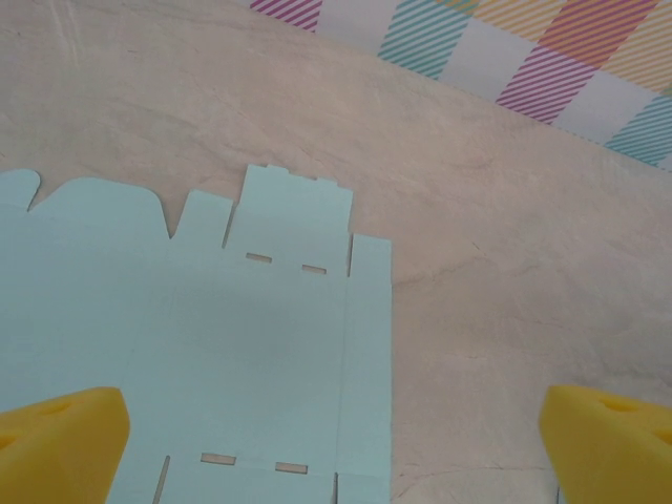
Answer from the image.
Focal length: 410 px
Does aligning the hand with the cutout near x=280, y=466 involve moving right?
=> No
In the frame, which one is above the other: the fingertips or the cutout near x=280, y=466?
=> The fingertips
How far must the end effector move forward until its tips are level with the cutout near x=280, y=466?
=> 10.2 cm
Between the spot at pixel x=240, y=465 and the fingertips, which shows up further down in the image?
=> The spot at pixel x=240, y=465
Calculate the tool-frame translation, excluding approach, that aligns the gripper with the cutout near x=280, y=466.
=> Left: 3.1 cm / down: 15.7 cm
